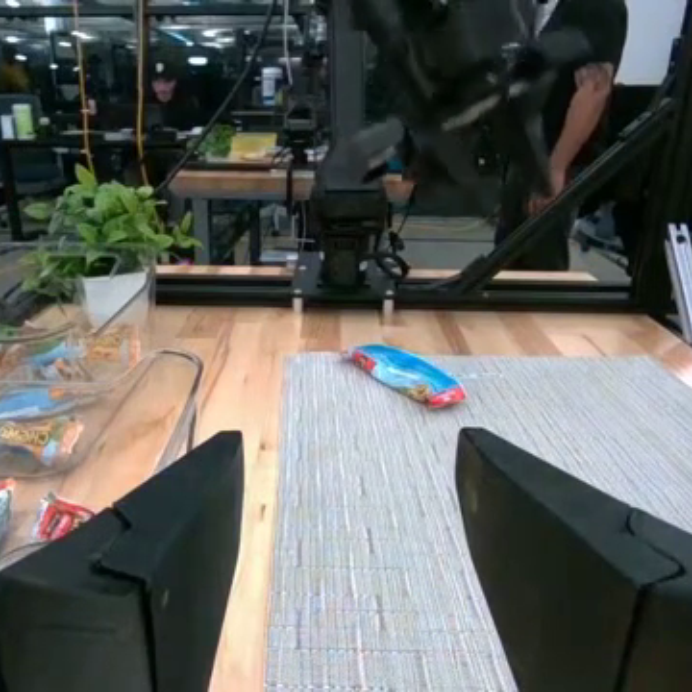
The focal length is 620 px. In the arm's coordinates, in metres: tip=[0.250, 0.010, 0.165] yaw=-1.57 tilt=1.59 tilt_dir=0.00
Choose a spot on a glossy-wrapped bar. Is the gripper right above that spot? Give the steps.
Glossy-wrapped bar: at (406, 375)
Where the gripper would land: below the picture
Error right in the picture ≈ 0.083 m
Error up in the picture ≈ 0.410 m
Picture right, in the arm's axes = (cos(yaw), sin(yaw)) = (cos(-1.57), sin(-1.57)) = (0.001, -1.000)
Picture up, in the arm's axes = (-sin(yaw), cos(yaw)) = (1.000, 0.001)
Move = error right × picture right + error up × picture up = 0.083 × (0.001, -1.000) + 0.410 × (1.000, 0.001) = (0.410, -0.083) m
New position = tip + move = (0.250, 0.010) + (0.410, -0.083) = (0.660, -0.073) m
Length of the move = √(0.410² + (-0.083)²) = 0.418 m
Lined up (within 0.02 m)? 0.418 ≥ 0.02, so no
